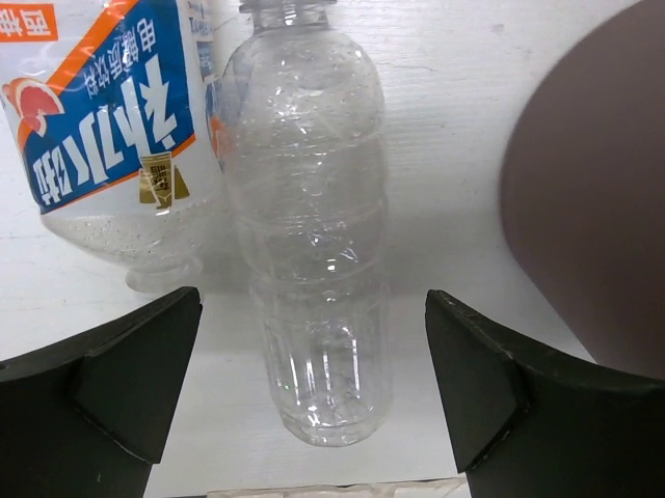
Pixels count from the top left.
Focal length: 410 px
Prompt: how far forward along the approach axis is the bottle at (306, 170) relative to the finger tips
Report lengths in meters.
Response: ~0.072 meters

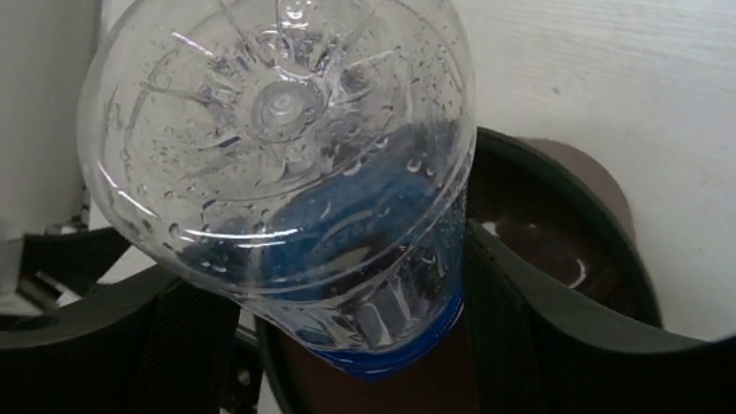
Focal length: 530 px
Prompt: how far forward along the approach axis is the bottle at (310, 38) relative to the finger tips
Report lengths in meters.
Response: ~0.030 meters

